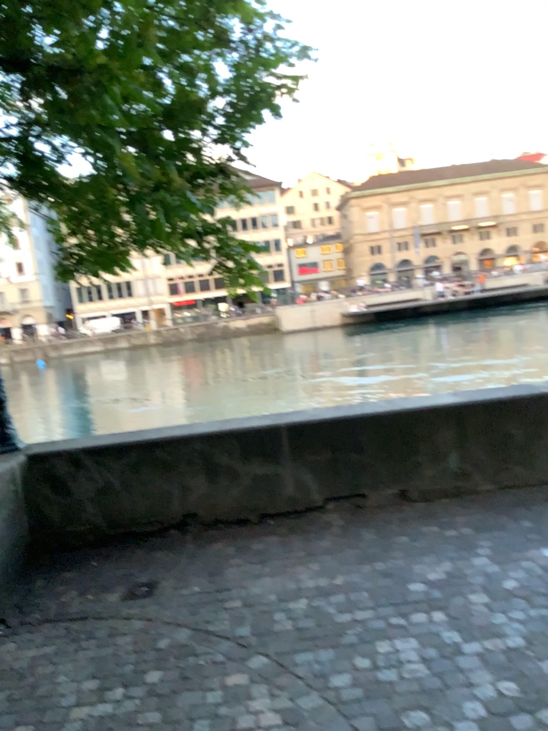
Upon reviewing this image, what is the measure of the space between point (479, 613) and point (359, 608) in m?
0.58

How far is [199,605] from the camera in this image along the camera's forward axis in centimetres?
335

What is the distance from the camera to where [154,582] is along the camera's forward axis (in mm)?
3760

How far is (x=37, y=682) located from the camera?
2.81m

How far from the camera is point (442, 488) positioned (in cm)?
441

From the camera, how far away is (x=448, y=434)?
4363mm

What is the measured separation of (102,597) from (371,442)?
2.07 meters

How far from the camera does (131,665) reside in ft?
9.32

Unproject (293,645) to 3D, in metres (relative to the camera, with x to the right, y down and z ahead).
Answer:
(0.10, 1.33, 2.80)

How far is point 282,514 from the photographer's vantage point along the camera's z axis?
4.49 metres

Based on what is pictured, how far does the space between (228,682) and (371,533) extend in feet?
5.48

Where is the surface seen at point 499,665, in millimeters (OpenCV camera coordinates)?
(914, 1240, 2430)

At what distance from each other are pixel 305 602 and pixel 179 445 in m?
1.65

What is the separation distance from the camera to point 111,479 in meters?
4.49

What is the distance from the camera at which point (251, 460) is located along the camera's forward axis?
14.6ft

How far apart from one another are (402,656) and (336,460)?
6.26ft

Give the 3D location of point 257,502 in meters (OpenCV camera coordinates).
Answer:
(-0.12, 1.08, 4.48)
